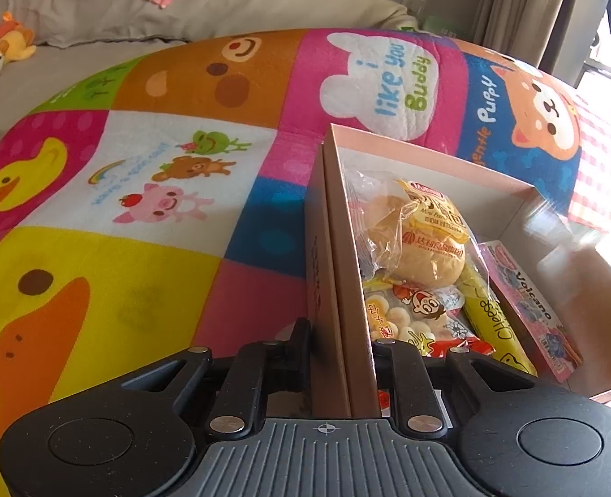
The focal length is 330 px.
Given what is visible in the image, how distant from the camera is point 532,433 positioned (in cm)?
4.9

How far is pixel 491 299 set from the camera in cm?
19.3

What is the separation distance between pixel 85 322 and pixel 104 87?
0.31m

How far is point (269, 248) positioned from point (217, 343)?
0.244ft

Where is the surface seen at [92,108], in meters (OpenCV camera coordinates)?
(-0.249, -0.159, 0.307)

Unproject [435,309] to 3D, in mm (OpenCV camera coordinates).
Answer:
(75, 35, 182)

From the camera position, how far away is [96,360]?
0.433 ft

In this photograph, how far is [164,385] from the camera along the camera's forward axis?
0.08 metres

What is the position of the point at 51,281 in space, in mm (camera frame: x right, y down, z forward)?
(-153, 20, 159)

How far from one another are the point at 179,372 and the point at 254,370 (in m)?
0.02

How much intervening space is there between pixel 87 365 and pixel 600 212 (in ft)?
1.99

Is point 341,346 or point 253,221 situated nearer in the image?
point 341,346

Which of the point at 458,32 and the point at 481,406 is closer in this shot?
the point at 481,406

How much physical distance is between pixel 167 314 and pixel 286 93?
0.849ft

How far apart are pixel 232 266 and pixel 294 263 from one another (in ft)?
0.12

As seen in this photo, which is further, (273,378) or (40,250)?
(40,250)

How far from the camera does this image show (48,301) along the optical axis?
148 mm

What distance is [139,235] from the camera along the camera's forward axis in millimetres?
200

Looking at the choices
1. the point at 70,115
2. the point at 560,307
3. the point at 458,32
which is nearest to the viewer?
the point at 560,307

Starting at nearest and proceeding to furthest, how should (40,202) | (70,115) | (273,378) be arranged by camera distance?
1. (273,378)
2. (40,202)
3. (70,115)

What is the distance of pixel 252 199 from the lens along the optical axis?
9.62 inches

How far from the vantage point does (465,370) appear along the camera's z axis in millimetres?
76

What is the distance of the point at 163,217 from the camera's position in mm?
216
